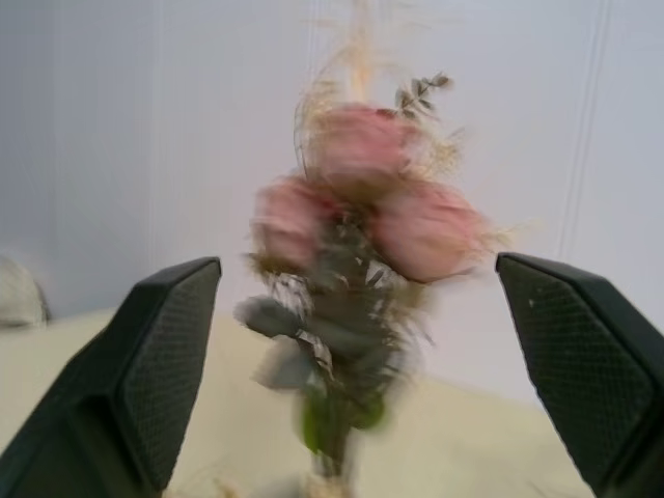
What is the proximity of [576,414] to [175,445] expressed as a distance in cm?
7.3

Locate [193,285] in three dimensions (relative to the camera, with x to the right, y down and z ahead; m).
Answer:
(-0.028, 0.008, 0.085)

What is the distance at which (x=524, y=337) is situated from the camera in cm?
9.1

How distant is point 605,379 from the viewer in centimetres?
6.5

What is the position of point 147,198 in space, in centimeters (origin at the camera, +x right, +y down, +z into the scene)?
(-36.5, -10.2, 83.4)

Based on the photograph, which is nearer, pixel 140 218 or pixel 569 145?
pixel 569 145

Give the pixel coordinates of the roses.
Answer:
(363,229)

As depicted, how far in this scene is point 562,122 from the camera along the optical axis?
18.66 inches

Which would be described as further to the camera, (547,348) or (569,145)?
(569,145)

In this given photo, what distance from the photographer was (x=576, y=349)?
7.2 centimetres

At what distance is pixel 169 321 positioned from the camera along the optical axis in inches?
2.83

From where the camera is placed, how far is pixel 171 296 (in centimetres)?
7.3

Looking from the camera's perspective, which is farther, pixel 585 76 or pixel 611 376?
pixel 585 76

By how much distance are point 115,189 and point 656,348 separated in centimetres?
96.0

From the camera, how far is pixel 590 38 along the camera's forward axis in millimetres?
453

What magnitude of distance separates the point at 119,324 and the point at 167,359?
1.0 cm

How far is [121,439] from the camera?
0.060 metres

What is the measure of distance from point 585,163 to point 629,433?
496 millimetres
